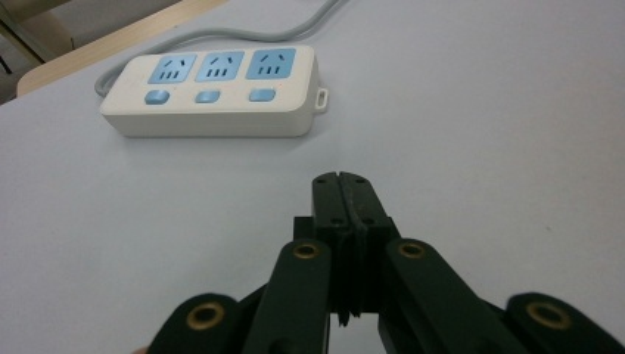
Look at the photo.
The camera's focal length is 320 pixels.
The camera is separated from the surface at 9,189 by 25.7 centimetres.
Relative to the camera, the surface at 344,86 sits at a depth of 25.7 centimetres.
The surface at 616,146 appears at a camera distance of 19.4 centimetres.
The surface at 258,98 has a depth from the camera of 22.3 centimetres.
Looking at the surface at 223,278 and the surface at 5,193, the one further back is the surface at 5,193.
The surface at 22,118 sits 30.5 centimetres from the camera.
